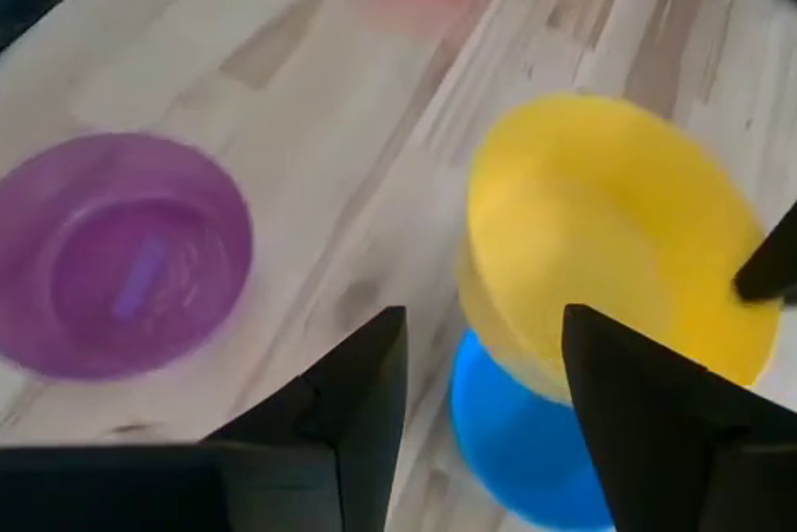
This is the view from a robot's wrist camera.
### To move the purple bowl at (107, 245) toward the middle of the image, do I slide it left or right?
right

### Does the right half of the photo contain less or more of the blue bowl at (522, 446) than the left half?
more

